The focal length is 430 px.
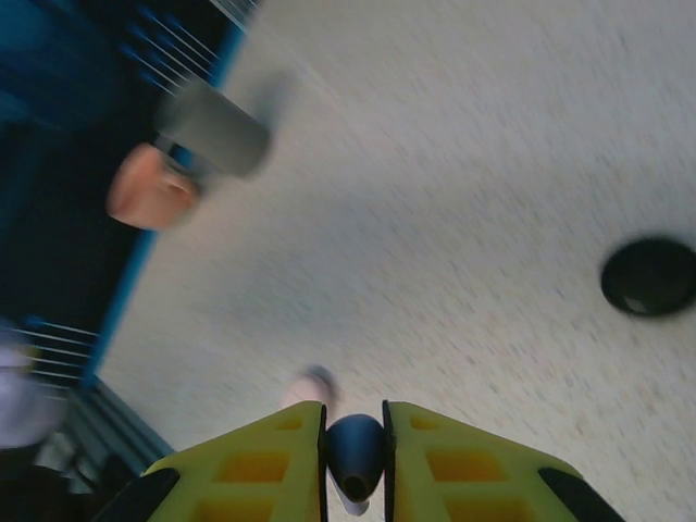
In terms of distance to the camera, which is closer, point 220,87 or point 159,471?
point 159,471

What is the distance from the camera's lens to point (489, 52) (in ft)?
1.25

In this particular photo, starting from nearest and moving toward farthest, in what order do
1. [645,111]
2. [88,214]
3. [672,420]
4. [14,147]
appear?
[672,420]
[645,111]
[14,147]
[88,214]

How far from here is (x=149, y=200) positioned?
0.57m

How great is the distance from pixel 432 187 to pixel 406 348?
140mm

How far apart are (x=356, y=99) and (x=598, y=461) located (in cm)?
40.7

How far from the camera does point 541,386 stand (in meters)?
0.26

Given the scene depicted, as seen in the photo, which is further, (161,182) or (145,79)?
(145,79)

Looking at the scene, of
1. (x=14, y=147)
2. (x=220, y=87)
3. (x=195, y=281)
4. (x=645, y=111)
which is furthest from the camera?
(x=220, y=87)

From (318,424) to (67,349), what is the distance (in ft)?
2.47

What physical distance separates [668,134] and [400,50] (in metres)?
0.29

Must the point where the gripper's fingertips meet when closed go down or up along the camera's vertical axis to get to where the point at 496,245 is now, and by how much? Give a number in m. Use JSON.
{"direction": "up", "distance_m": 0.050}

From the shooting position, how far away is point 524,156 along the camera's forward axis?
1.067ft

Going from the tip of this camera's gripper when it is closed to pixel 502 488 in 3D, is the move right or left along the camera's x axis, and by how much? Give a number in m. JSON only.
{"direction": "right", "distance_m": 0.019}

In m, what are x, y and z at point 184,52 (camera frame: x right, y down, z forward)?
(-0.293, -0.377, 0.749)

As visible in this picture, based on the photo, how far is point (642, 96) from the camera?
11.25 inches

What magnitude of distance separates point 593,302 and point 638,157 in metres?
0.10

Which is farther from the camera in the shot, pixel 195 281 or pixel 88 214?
pixel 88 214

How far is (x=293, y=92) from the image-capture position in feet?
1.87

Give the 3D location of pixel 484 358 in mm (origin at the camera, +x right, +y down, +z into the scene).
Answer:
(92, 64, 290)

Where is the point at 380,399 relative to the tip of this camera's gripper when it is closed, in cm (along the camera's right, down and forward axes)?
(2.2, 6.9, 23.6)

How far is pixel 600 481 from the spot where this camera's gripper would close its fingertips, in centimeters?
20.8

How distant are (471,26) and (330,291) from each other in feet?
0.95

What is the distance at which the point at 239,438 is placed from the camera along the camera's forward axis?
0.236 ft

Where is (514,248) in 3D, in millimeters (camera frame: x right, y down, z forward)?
(118, -12, 304)

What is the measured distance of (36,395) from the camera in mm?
139

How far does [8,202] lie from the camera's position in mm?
598
